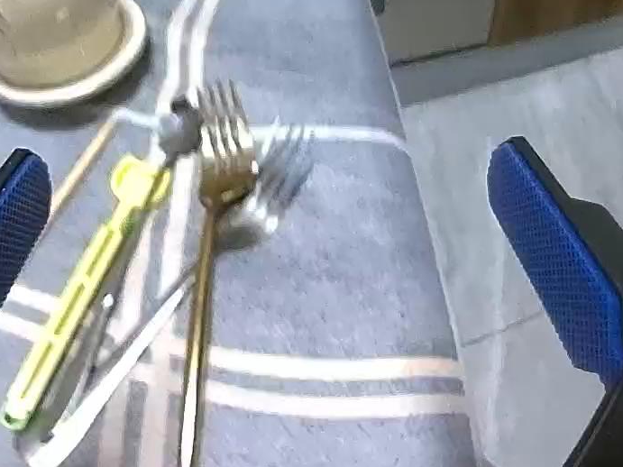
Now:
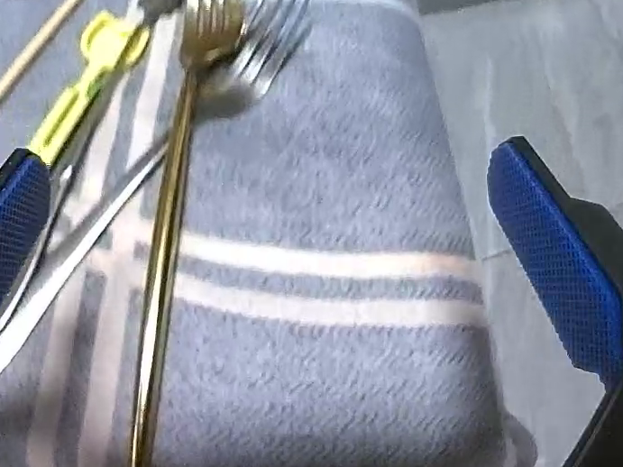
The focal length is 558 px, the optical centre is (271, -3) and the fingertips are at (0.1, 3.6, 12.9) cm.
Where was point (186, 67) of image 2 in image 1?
[205, 206]
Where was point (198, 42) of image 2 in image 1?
[215, 185]
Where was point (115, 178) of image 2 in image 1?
[150, 304]
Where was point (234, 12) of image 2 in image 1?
[245, 159]
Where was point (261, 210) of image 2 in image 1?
[275, 327]
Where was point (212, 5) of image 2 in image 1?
[225, 154]
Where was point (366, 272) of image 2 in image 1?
[363, 375]
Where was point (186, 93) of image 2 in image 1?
[206, 229]
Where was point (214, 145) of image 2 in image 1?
[233, 273]
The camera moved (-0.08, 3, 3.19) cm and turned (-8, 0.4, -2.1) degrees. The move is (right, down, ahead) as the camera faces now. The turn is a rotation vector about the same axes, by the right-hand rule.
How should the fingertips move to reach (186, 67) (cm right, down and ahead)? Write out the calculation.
Same point in image 1: (205, 206)
Lens distortion: too large to triangulate
Depth: about 20.7 cm
Right of the camera = (x - centre x) * depth / focal length = (186 - 271) * 20.7 / 558 = -3.2 cm
Down from the camera = (y - centre y) * depth / focal length = (67 - (-3)) * 20.7 / 558 = 2.6 cm
From the fingertips = (right, down, depth) - fingertips = (-3.2, 2.6, 20.7) - (0.1, 3.6, 12.9) = (-3.3, -1.0, 7.8) cm
Between the fingers? no
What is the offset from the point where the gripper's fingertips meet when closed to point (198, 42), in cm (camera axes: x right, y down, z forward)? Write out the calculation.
Same point in image 1: (215, 185)
Lens distortion: too large to triangulate
Depth: about 20.9 cm
Right of the camera = (x - centre x) * depth / focal length = (198 - 271) * 20.9 / 558 = -2.7 cm
Down from the camera = (y - centre y) * depth / focal length = (42 - (-3)) * 20.9 / 558 = 1.7 cm
From the fingertips = (right, down, depth) - fingertips = (-2.7, 1.7, 20.9) - (0.1, 3.6, 12.9) = (-2.8, -1.9, 8.0) cm
Between the fingers? no
